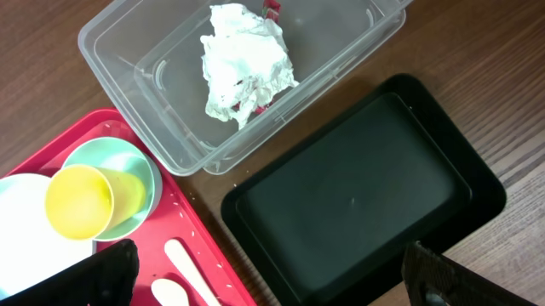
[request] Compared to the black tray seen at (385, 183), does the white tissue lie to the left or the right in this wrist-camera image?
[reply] left
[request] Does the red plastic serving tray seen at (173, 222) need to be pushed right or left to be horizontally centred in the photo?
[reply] right
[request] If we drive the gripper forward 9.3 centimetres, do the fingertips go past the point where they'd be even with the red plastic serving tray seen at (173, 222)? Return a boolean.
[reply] false
